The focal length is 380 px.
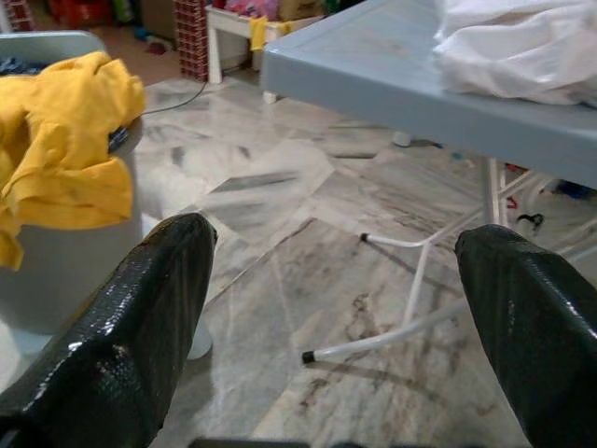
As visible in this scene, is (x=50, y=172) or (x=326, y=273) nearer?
(x=50, y=172)

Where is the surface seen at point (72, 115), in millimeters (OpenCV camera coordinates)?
(-240, -114, 405)

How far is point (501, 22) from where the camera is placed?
394 mm

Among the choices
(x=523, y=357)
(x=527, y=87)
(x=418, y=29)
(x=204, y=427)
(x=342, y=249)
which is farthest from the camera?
(x=342, y=249)

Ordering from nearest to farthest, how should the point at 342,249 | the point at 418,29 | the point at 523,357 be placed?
1. the point at 523,357
2. the point at 418,29
3. the point at 342,249

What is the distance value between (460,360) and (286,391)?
453 mm

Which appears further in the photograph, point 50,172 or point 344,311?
point 344,311

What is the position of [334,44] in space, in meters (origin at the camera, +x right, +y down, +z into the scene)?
(0.038, -0.185, 0.396)

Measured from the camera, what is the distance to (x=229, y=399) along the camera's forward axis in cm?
85.0

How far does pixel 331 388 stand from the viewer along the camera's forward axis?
887 mm

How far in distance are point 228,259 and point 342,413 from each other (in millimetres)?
549

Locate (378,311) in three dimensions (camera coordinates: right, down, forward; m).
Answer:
(0.224, 0.249, 1.069)

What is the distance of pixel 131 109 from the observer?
0.49m

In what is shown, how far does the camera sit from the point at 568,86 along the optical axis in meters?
0.32

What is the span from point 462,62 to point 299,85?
0.500 ft

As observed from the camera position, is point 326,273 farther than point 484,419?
Yes

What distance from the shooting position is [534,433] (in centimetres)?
7.2

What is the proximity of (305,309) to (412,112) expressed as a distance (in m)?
0.79

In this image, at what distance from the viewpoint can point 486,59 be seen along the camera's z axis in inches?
13.49

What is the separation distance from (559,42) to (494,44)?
0.05m

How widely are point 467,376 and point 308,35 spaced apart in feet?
2.92

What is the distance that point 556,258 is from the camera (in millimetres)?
73

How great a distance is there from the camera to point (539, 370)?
0.224ft
